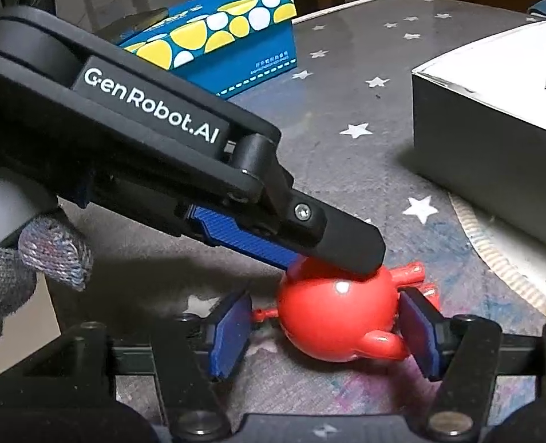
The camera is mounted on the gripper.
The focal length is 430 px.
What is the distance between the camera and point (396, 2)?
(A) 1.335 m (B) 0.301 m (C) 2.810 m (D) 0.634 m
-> D
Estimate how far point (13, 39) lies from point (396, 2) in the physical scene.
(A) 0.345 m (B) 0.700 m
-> B
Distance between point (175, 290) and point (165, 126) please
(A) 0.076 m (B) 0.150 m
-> B
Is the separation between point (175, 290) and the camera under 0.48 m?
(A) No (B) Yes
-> B
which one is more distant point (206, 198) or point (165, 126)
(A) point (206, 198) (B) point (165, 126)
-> A
